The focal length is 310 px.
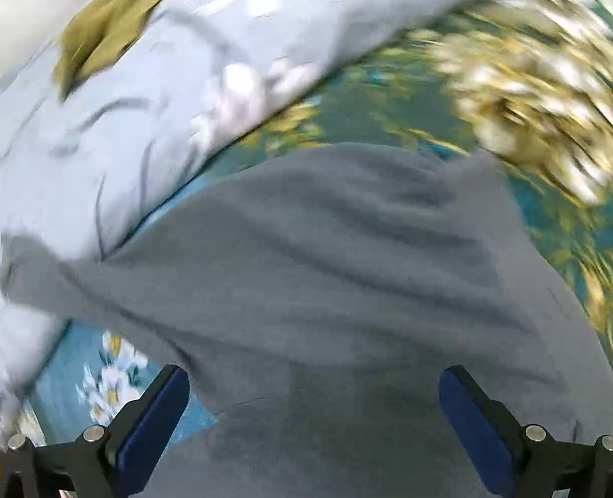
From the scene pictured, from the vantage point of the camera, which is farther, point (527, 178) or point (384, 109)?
point (384, 109)

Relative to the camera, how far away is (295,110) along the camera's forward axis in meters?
0.263

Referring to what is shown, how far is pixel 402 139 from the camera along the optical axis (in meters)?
0.228

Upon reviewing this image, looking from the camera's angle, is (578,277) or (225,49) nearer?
(578,277)

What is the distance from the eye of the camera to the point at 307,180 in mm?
228

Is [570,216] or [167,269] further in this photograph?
[167,269]

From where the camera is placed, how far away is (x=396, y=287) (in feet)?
0.664

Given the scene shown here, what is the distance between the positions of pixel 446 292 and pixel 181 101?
0.935ft

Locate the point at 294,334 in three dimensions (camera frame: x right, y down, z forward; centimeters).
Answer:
(-0.9, 6.1, 21.7)

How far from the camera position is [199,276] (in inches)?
9.71

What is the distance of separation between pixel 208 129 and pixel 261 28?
0.360ft

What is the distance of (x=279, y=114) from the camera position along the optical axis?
0.269m

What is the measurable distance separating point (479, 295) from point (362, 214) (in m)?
0.100

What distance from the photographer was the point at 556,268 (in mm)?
174

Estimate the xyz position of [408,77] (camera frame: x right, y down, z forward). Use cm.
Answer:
(8.8, -15.3, 23.2)

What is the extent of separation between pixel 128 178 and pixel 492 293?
0.339m

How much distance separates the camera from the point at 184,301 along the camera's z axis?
242 mm

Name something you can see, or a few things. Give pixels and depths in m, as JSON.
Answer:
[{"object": "grey fleece garment", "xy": [344, 287], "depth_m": 0.215}]
